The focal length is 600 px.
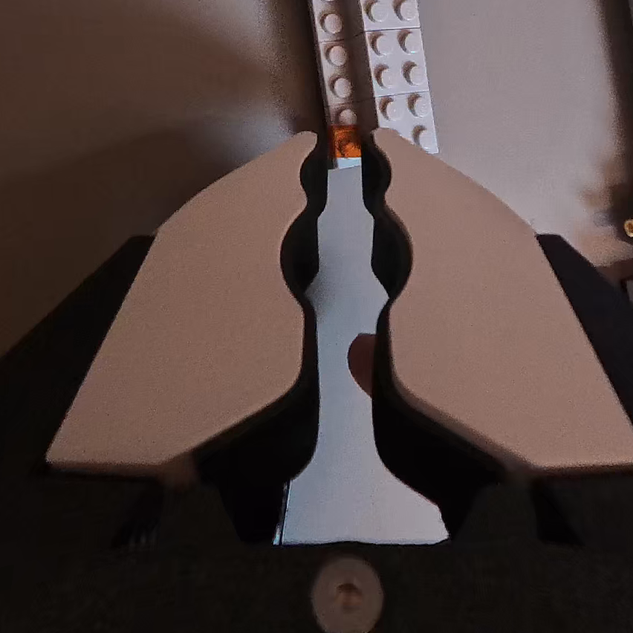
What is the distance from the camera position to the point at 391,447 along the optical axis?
8.1cm

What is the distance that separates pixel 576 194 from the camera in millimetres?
167

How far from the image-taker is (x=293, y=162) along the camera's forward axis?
110 mm

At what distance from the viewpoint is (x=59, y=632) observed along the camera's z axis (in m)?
0.056

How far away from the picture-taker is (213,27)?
0.470 feet

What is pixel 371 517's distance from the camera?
17.9 centimetres

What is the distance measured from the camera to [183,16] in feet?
0.465

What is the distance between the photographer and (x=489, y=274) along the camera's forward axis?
88 mm

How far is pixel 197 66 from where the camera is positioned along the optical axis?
0.145 m
